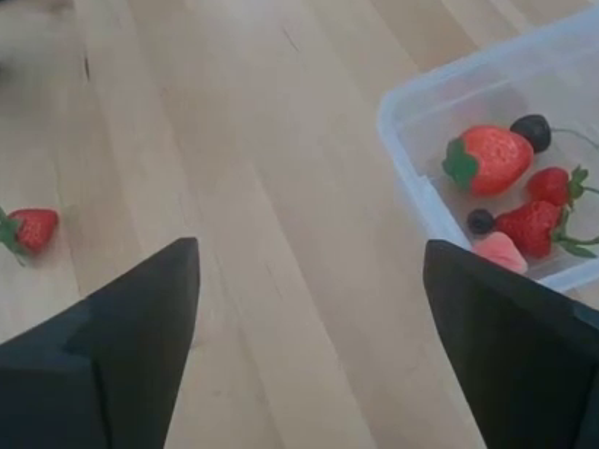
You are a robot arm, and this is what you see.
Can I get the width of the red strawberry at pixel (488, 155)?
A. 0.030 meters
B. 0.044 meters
B
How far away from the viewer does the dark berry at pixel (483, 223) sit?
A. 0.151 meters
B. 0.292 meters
B
